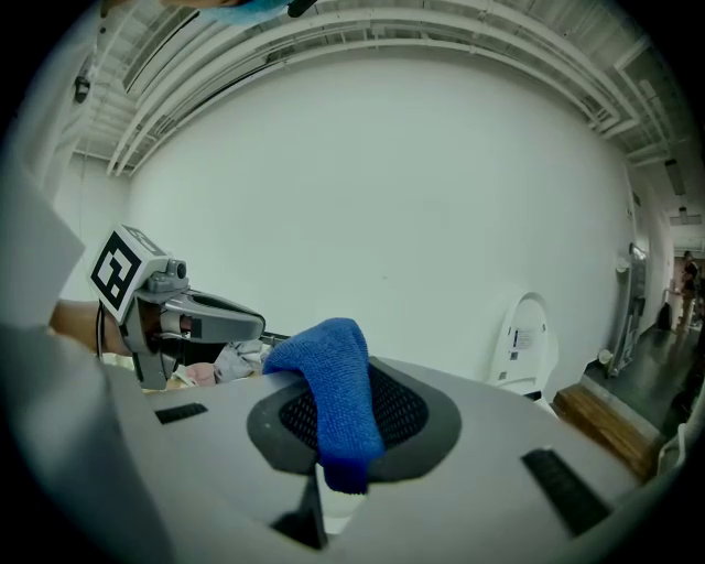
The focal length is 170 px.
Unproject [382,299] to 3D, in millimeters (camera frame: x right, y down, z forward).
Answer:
(123, 105, 762)

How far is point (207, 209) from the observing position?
33.90 inches

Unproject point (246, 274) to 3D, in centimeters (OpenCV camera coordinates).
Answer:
(-63.1, -1.0, 85.2)

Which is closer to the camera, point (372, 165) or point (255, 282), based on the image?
point (372, 165)

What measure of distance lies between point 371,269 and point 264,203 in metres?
0.686

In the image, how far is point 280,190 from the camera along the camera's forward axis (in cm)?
79.0

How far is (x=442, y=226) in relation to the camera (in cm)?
69.7

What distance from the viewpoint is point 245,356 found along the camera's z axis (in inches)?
26.10

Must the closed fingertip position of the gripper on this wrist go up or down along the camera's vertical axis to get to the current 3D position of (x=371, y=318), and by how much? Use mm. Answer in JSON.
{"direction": "down", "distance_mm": 149}

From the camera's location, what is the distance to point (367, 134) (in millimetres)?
704

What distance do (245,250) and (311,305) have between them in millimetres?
505

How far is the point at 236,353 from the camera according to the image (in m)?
0.645

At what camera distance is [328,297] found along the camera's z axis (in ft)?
2.619

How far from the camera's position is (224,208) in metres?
0.843

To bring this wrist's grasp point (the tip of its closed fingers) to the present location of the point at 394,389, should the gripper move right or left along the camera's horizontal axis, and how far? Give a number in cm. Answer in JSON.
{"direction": "right", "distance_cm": 2.6}

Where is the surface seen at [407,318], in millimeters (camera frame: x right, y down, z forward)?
(239, 200, 753)

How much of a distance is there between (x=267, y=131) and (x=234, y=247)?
2.490ft

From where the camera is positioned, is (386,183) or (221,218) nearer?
(386,183)

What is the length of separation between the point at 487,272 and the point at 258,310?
1.217m

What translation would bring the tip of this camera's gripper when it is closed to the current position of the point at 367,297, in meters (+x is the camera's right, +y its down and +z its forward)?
(0.059, 0.047, 0.666)

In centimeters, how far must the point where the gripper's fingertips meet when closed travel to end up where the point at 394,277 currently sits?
66.8

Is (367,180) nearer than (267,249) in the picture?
Yes

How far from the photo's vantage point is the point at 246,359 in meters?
0.656

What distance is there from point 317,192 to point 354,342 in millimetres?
838

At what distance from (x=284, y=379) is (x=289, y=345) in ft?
0.060
